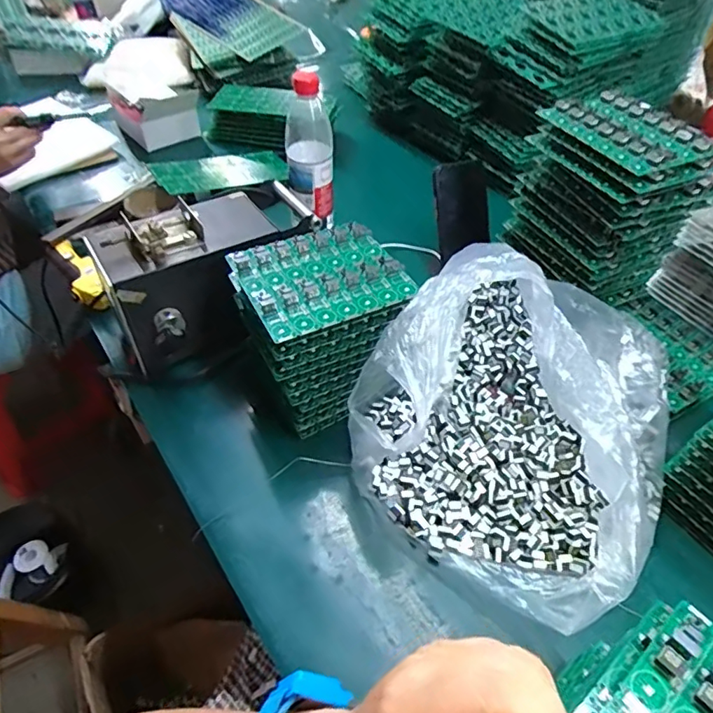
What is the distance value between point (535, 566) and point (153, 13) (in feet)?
4.484

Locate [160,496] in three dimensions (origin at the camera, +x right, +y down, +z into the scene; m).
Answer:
(-0.408, 0.291, 1.094)

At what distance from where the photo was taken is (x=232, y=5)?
1102 millimetres

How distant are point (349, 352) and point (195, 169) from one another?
49.2cm

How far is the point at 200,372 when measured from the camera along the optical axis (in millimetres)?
601

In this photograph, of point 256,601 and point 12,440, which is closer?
point 256,601

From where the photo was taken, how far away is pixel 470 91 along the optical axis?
33.75 inches

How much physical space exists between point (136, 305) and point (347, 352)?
0.219 m

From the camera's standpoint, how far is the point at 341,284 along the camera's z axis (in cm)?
50.5

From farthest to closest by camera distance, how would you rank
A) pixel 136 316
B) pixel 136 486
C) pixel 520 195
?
pixel 136 486, pixel 520 195, pixel 136 316

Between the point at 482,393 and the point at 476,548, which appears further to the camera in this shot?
the point at 482,393

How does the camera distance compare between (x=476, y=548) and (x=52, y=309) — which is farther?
(x=52, y=309)

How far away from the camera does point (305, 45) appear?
129.4cm

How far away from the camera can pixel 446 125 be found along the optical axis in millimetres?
917

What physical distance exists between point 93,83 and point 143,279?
0.745 m

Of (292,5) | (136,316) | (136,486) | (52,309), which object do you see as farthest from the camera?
(292,5)

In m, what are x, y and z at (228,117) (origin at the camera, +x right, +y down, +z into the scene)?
(-0.235, -0.440, 0.967)

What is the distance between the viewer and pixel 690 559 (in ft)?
1.588

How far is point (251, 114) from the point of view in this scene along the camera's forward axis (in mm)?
945

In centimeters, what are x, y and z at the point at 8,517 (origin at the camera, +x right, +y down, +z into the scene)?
(-68.8, 31.8, 103.9)

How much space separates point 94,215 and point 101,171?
0.180 meters

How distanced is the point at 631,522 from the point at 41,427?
132.3cm

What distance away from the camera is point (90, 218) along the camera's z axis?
0.740m
